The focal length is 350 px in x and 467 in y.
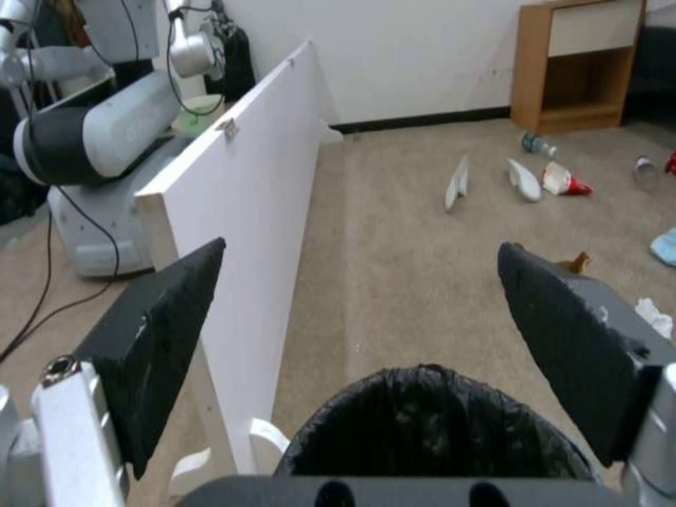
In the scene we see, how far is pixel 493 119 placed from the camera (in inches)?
77.19

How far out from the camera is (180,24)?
3.347ft

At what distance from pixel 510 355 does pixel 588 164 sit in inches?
40.15

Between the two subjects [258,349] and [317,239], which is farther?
[317,239]

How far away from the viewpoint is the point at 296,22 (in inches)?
72.89

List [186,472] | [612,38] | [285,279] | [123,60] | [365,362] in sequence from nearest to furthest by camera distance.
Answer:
1. [186,472]
2. [365,362]
3. [285,279]
4. [123,60]
5. [612,38]

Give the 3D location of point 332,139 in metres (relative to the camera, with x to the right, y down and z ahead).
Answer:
(-0.027, -0.473, 1.917)

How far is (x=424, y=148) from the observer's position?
5.590ft

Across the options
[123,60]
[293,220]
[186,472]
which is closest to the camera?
[186,472]

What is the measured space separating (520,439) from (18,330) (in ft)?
4.097

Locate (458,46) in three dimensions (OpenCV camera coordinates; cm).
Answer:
(65.2, -83.8, 185.9)

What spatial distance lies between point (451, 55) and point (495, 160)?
2.062ft

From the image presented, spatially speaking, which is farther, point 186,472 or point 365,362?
point 365,362

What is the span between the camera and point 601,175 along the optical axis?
1.297m

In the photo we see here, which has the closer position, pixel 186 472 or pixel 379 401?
pixel 379 401

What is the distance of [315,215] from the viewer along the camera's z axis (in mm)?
1284

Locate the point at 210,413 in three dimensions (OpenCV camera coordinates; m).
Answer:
(-0.157, 0.150, 0.425)

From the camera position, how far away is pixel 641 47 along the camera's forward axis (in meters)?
1.541

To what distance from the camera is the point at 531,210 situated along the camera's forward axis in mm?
1164

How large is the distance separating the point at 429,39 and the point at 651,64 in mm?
984

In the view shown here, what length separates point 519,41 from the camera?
5.944 feet

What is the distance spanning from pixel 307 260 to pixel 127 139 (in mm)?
579

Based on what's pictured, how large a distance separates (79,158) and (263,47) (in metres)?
1.238
